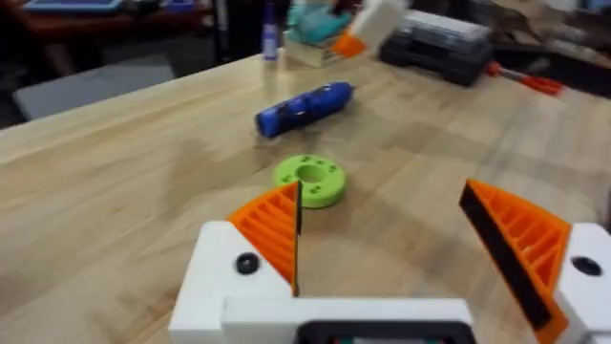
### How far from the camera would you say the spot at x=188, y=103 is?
59.7 cm

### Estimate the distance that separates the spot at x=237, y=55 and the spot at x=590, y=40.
172.9 cm

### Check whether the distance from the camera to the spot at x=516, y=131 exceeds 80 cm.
no

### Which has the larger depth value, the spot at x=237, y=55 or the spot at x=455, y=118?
the spot at x=237, y=55

